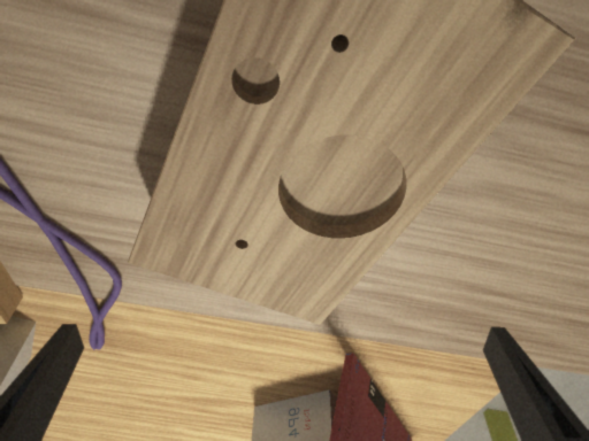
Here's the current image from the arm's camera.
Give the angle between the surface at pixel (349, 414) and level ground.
Approx. 76°.
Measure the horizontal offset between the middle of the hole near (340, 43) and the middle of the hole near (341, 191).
Approx. 51 millimetres.
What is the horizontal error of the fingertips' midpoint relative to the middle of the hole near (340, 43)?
Approx. 46 millimetres.
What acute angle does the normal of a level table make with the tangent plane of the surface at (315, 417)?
Approx. 0°.
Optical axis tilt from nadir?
Approx. 40°.
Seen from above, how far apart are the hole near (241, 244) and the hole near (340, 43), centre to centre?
Approx. 85 millimetres.
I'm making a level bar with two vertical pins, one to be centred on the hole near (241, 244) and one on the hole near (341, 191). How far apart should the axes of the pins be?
Approx. 46 millimetres.
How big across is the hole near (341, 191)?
Approx. 45 millimetres.
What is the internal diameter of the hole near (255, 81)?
Approx. 14 millimetres.
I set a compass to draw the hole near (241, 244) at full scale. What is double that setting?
Approx. 5 millimetres.
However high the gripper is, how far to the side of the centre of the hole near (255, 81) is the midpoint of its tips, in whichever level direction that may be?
Approx. 34 millimetres.
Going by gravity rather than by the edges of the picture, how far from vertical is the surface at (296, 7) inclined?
Approx. 90°.
